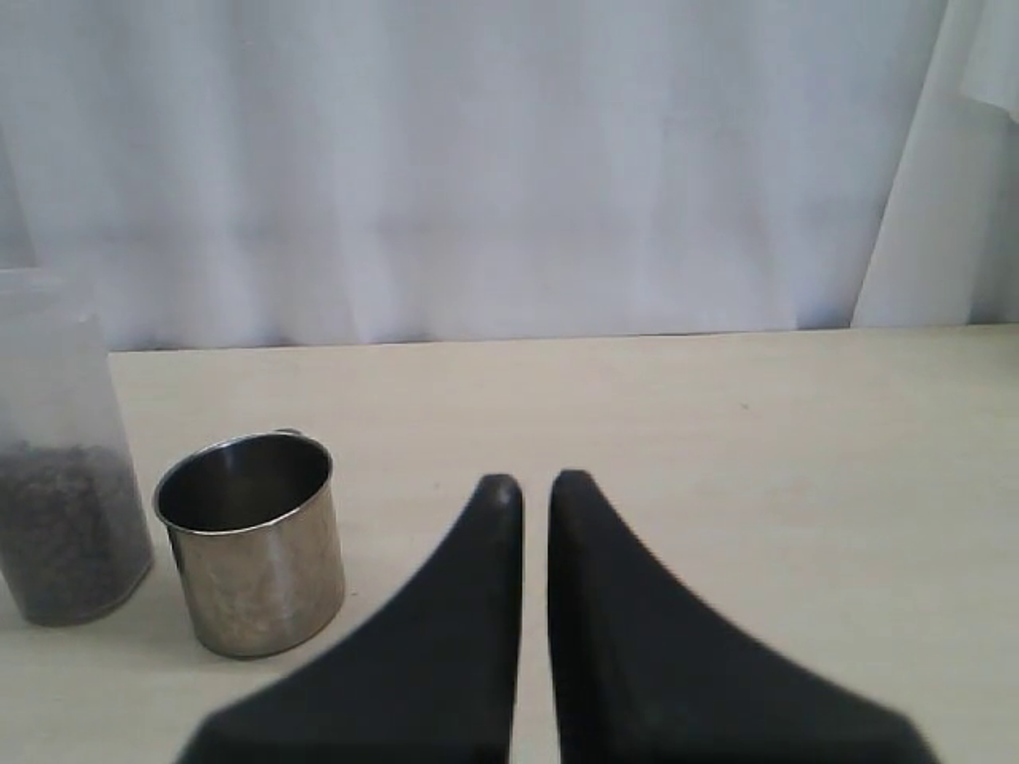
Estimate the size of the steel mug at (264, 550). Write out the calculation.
Actual span ~ 11.3 cm
Opposite edges: (229, 441), (295, 645)
Span in pixels = sqrt((295 - 229)**2 + (645 - 441)**2) = 214 px
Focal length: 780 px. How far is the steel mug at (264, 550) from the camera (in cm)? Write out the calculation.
Depth = focal length * actual span / span in pixels = 780 * 11.3 / 214 = 41.2 cm
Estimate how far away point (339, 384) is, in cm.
67.2
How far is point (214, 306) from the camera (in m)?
0.732
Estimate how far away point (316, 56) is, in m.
0.625
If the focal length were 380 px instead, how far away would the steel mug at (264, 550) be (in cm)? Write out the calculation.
Depth = focal length * actual span / span in pixels = 380 * 11.3 / 214 = 20.1 cm
